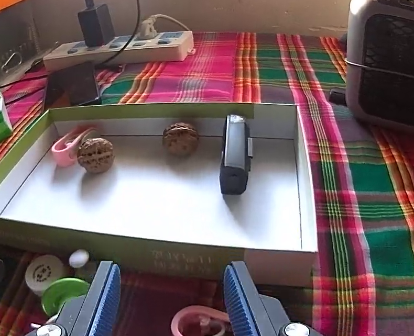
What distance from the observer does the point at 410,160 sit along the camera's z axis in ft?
0.82

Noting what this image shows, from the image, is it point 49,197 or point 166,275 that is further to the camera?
point 49,197

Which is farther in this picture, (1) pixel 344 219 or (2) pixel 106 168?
(2) pixel 106 168

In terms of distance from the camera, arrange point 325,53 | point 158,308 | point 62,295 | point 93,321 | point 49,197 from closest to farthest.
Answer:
point 93,321 < point 62,295 < point 158,308 < point 49,197 < point 325,53

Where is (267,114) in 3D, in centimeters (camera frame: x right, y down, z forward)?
(5.1, -4.5, 26.7)

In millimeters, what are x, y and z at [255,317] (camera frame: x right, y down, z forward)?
(14, 41, 82)

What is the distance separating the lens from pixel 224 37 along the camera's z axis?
1.720ft

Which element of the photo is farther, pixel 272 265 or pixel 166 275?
pixel 166 275

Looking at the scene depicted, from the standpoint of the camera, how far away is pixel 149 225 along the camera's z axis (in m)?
0.22

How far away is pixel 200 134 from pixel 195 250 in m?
0.14

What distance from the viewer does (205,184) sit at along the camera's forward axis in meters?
0.24

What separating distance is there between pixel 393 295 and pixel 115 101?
0.33 meters

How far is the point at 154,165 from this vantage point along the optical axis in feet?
0.87

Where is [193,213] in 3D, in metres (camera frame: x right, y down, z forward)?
(-0.009, 0.031, 0.222)

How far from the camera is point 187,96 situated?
358 mm

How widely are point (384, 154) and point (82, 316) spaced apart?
27.2cm

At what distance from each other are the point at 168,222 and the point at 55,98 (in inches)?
10.36

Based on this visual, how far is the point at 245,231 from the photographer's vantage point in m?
0.21

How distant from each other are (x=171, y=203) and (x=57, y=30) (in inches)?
23.03

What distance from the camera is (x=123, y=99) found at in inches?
14.22

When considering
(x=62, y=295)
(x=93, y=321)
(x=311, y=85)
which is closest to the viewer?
(x=93, y=321)

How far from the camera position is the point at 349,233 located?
200 mm

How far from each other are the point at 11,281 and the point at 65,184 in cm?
9.9
